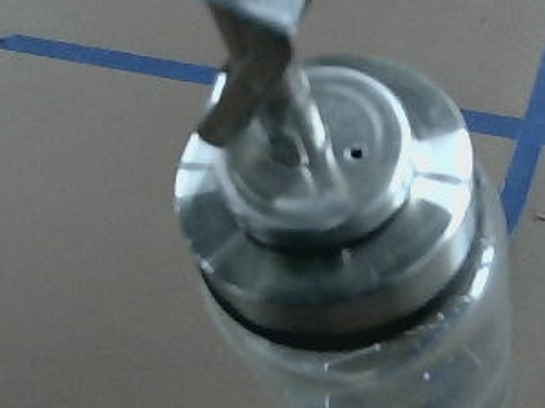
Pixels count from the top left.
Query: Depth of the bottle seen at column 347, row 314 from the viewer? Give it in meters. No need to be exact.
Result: 0.14 meters
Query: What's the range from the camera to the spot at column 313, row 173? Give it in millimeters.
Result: 131 millimeters
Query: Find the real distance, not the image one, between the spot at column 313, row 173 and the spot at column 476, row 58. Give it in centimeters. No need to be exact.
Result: 24 centimeters
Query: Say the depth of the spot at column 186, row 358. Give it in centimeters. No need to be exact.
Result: 31 centimeters
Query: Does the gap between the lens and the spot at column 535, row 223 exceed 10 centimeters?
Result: Yes
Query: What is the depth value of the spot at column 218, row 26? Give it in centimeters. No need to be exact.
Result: 11 centimeters
